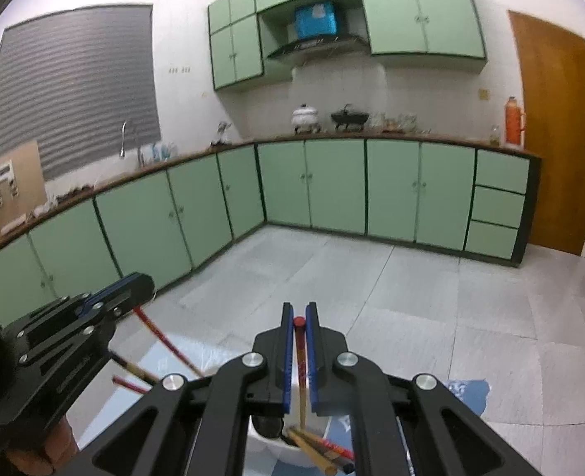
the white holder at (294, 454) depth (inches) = 7.1
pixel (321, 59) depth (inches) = 72.4
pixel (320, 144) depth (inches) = 68.3
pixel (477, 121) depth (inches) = 56.6
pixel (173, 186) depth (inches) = 56.6
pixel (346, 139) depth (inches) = 63.5
